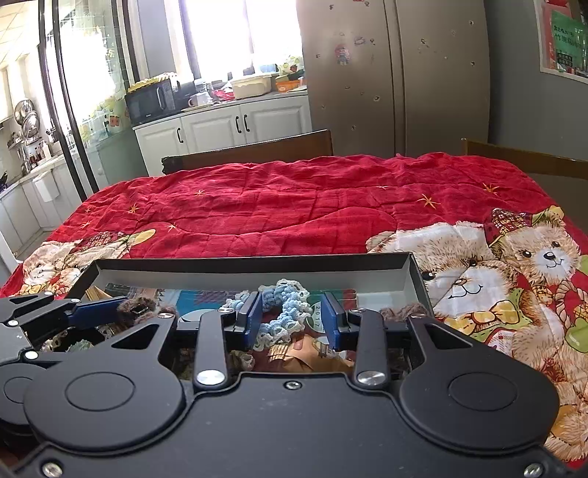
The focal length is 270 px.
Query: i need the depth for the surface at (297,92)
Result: 148.6 cm
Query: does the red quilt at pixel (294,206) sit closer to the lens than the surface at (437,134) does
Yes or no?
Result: Yes
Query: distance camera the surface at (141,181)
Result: 53.0 cm
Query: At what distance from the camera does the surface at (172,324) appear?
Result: 8.0 cm
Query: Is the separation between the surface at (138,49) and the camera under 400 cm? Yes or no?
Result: Yes
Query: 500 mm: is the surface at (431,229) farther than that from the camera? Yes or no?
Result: No
